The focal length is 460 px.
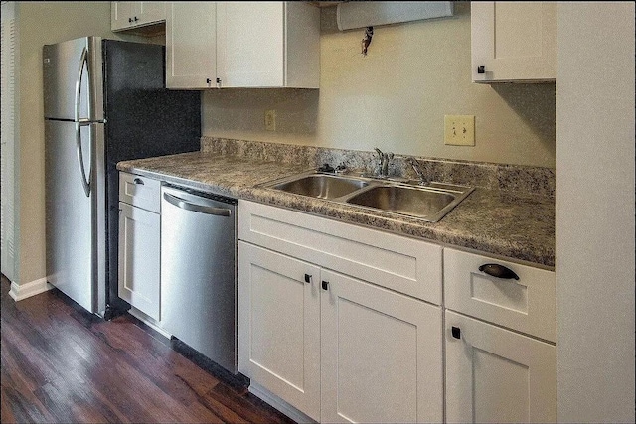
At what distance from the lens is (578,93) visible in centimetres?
63

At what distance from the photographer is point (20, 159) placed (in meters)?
0.58

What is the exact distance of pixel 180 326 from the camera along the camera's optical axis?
1783mm

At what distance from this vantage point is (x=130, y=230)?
201 cm

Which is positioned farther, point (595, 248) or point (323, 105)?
point (323, 105)

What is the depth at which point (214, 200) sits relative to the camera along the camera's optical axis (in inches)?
61.8

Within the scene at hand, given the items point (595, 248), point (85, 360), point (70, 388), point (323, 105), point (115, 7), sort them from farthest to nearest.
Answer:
1. point (323, 105)
2. point (85, 360)
3. point (70, 388)
4. point (595, 248)
5. point (115, 7)

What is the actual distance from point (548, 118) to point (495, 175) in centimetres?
22

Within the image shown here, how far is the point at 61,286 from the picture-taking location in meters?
2.11

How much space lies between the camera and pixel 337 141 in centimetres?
185

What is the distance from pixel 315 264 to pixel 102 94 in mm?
1257

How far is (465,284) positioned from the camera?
1007 millimetres

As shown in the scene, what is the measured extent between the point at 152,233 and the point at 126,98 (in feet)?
2.02

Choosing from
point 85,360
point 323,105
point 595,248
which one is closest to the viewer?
point 595,248

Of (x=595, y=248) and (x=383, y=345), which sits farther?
(x=383, y=345)

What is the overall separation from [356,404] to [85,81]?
1623 millimetres

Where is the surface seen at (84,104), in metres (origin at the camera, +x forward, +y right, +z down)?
(1.91, -0.97, -0.45)

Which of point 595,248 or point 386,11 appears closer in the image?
point 386,11

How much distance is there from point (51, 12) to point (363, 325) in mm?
1027

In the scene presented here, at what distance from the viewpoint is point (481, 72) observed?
3.75ft

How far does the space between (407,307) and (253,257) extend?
0.56m

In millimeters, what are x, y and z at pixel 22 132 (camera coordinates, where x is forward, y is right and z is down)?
(1079, -693, -186)

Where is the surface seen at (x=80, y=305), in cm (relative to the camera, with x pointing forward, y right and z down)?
(212, -109, 43)
